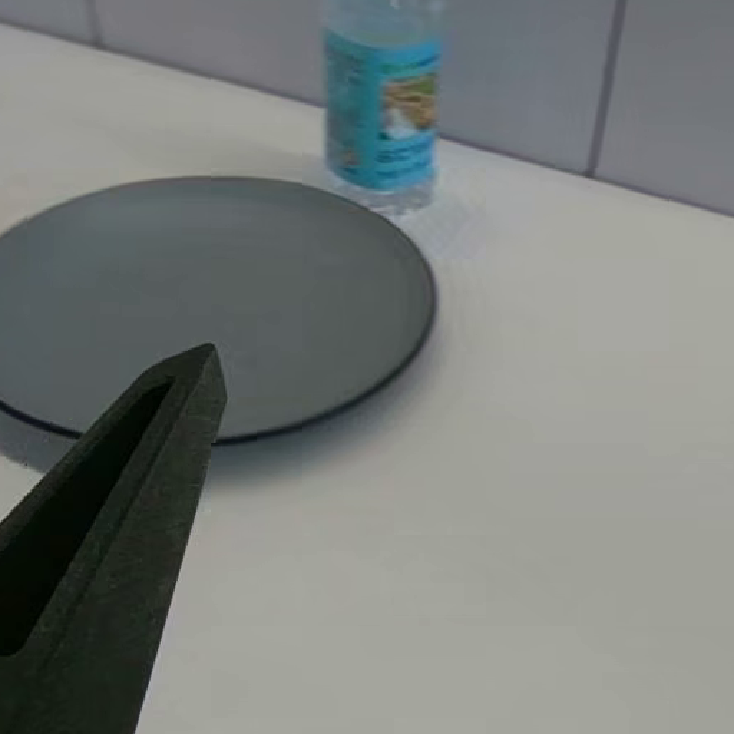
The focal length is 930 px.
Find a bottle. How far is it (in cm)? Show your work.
Location: (380, 9)
Edges: (324, 53), (440, 53)
Apparent span = 440 - 324 = 116 px
Actual span ~ 6.1 cm
Distance = focal length * actual span / apparent span = 930 * 6.1 / 116 = 48.9 cm
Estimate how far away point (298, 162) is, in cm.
60.3
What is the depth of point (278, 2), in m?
0.616
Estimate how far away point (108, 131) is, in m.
0.617
